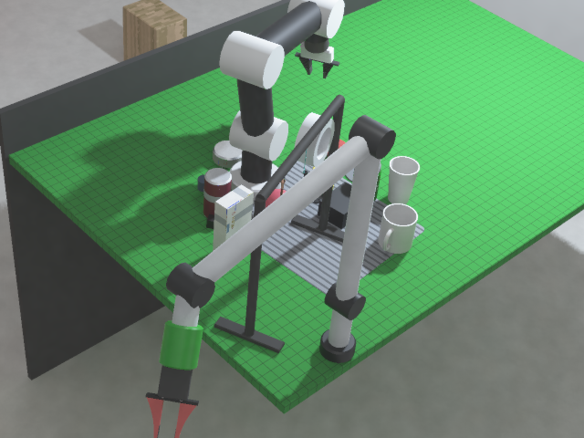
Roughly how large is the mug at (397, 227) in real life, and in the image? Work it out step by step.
Physical span: about 12.1 cm
Opposite edges: (392, 252), (402, 204)
Span in pixels = sqrt((402 - 392)^2 + (252 - 204)^2) = 49 px
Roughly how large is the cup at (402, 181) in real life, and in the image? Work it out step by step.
Physical span: about 11.7 cm
Opposite edges: (401, 202), (405, 157)
Span in pixels = sqrt((405 - 401)^2 + (202 - 157)^2) = 45 px
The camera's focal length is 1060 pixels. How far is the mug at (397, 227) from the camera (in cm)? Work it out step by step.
Depth = focal length * physical span / span in pixels = 1060 * 12.1 / 49 = 261.8 cm
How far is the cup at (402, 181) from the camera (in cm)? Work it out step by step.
Depth = focal length * physical span / span in pixels = 1060 * 11.7 / 45 = 275.6 cm
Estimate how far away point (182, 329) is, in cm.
186.0
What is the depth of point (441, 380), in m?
3.464
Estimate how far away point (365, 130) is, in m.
1.924
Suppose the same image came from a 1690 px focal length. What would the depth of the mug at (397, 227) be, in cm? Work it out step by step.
Depth = focal length * physical span / span in pixels = 1690 * 12.1 / 49 = 417.3 cm
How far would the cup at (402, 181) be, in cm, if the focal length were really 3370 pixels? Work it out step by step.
Depth = focal length * physical span / span in pixels = 3370 * 11.7 / 45 = 876.2 cm
